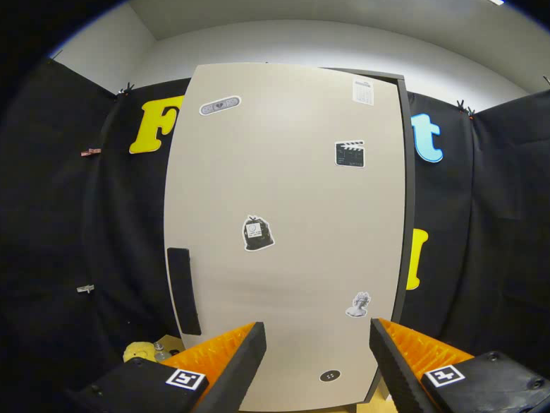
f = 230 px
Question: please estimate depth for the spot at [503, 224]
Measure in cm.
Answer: 57.7 cm

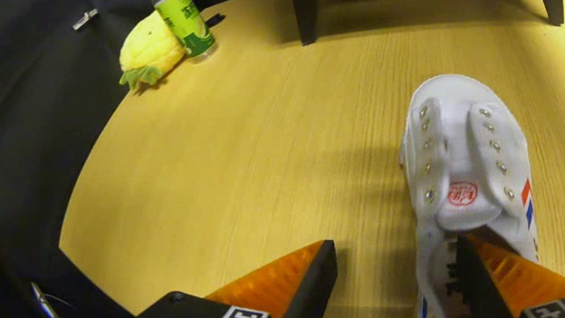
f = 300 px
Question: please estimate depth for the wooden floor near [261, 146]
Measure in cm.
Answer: 28.9 cm

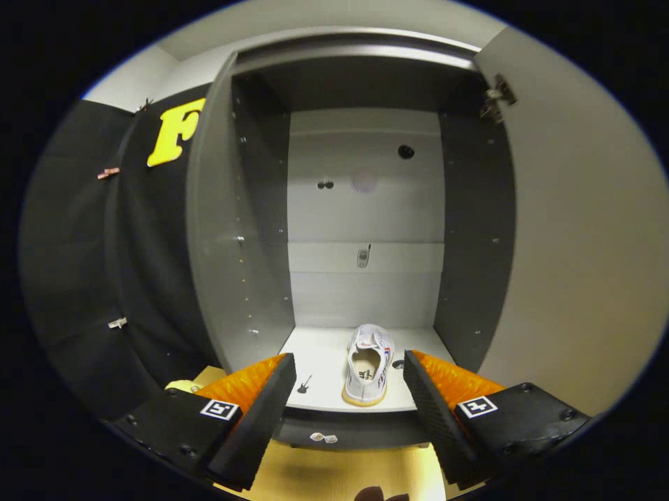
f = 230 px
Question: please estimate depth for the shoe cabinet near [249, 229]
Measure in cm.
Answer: 32.5 cm

